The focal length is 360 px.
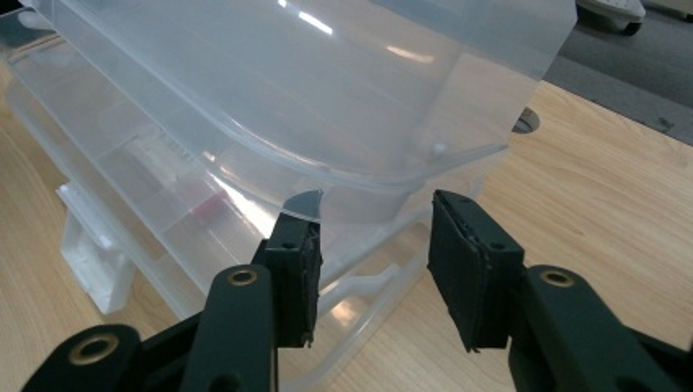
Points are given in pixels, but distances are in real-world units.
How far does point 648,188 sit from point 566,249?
118 millimetres

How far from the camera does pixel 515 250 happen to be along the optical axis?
7.2 cm

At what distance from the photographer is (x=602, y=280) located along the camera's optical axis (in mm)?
282

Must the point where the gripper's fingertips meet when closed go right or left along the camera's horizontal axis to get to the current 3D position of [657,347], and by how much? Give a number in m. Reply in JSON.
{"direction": "right", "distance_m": 0.043}

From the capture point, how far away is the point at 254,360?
53mm

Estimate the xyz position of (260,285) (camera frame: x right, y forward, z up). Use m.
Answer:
(-0.017, 0.069, -0.017)

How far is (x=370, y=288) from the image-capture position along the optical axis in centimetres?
27.3

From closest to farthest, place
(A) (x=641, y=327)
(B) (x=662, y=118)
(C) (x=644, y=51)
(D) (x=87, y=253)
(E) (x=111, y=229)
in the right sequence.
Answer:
(E) (x=111, y=229) < (D) (x=87, y=253) < (A) (x=641, y=327) < (B) (x=662, y=118) < (C) (x=644, y=51)

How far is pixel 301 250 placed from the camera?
7.8 cm

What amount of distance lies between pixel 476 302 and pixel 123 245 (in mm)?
192

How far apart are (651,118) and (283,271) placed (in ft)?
5.320

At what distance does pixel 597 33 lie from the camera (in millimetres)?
1547

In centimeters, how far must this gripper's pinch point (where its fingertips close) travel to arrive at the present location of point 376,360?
17.5

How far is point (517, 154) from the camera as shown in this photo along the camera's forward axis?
1.176 feet

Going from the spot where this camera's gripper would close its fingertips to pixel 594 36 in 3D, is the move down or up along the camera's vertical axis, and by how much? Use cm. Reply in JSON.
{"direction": "up", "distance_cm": 69.7}

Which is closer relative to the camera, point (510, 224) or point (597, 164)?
point (510, 224)

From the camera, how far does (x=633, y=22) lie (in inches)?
59.45

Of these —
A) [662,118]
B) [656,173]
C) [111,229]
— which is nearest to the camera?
[111,229]

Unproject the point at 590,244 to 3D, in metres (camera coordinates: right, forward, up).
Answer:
(0.209, 0.301, -0.041)

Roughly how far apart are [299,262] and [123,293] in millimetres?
189

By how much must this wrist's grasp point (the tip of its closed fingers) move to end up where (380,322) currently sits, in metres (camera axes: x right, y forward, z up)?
(0.016, 0.151, -0.088)

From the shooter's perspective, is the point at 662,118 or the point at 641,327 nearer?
the point at 641,327

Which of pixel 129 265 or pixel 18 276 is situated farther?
pixel 18 276

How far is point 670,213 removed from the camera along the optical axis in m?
0.318

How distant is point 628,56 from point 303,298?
6.252ft

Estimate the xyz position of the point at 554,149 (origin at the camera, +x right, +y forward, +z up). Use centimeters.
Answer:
(21.4, 36.2, 4.7)

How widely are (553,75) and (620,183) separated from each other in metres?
1.259
